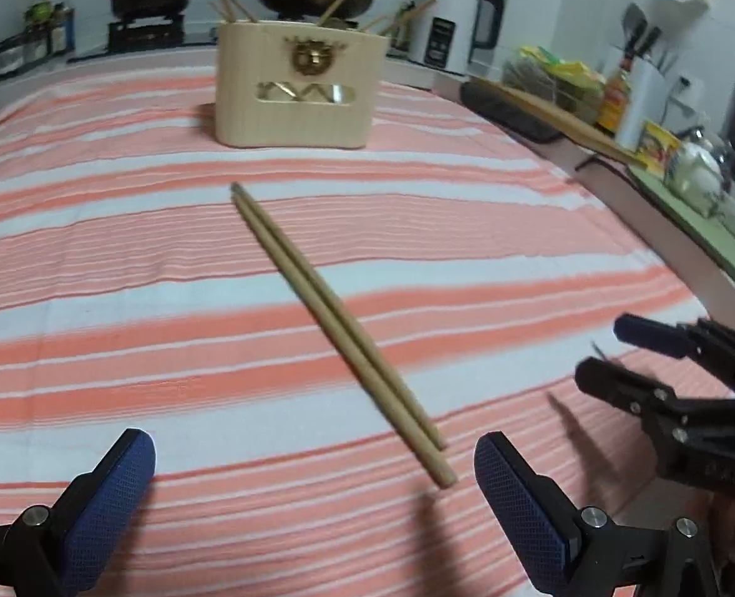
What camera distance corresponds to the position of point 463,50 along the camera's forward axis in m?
0.72

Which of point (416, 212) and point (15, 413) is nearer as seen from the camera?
point (15, 413)

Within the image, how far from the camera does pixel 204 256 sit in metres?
0.21

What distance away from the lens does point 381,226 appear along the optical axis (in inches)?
10.63

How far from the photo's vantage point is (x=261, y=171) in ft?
0.98

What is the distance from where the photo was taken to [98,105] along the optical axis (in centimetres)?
41.3

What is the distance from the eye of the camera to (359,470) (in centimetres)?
13.6

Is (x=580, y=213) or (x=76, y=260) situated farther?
(x=580, y=213)

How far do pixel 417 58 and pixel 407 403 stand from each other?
2.765 feet

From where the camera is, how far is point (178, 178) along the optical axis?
27.1cm

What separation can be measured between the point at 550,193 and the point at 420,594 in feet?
1.45

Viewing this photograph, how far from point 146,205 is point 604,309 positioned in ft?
1.17

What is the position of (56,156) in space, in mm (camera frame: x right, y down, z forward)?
(-309, -155, 279)

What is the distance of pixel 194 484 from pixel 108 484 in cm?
5.1

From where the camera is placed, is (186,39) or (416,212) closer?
(416,212)

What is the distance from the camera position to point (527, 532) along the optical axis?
7.4 cm

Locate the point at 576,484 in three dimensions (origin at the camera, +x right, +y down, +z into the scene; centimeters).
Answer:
(10.2, 8.4, 14.8)
